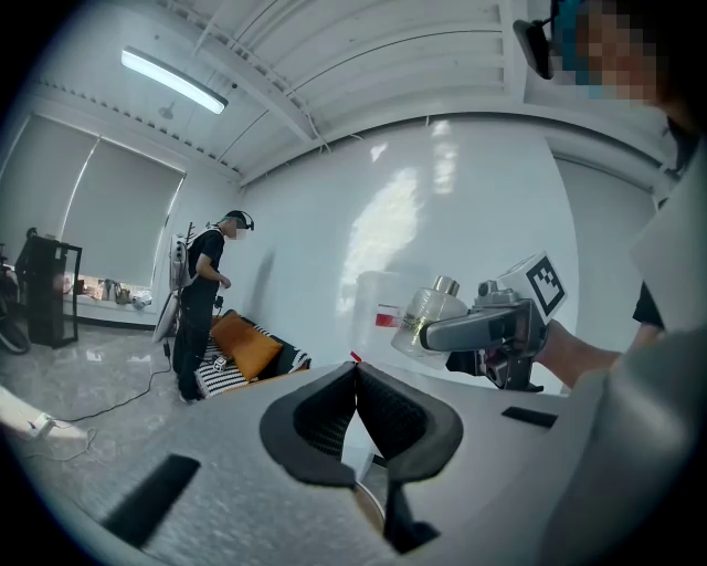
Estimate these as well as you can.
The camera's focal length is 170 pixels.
Euclidean distance the container at x=433, y=313 to pixel x=204, y=354: 1.755 meters
depth margin pixel x=244, y=182 over pixel x=289, y=370: 1.286 meters
the person at x=202, y=299 distance from viewpoint: 1.034 meters
distance camera to pixel x=377, y=191: 1.190 meters
